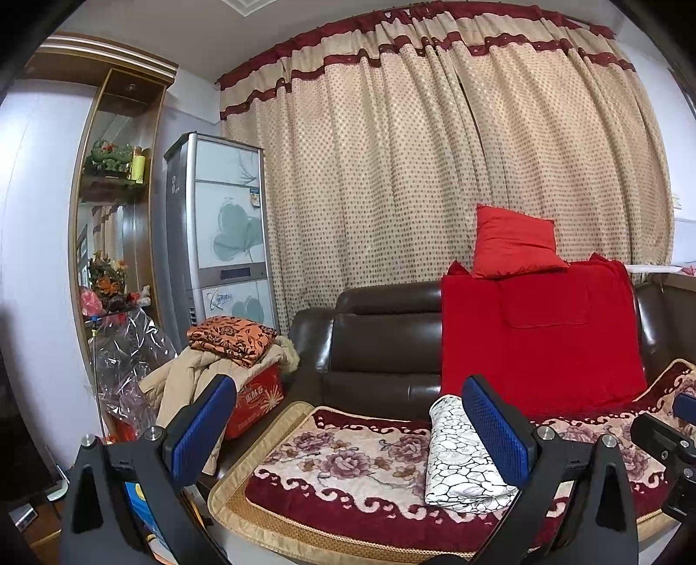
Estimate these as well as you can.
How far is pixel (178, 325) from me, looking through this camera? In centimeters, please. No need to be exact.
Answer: Somewhere near 114 cm.
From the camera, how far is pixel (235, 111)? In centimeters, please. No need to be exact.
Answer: Its depth is about 146 cm.
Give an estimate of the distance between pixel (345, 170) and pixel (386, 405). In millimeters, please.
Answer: Around 1108 mm.
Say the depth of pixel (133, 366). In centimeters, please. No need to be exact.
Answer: About 83 cm from the camera.
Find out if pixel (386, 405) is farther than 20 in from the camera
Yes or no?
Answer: Yes.
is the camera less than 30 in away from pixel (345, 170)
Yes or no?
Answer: No.
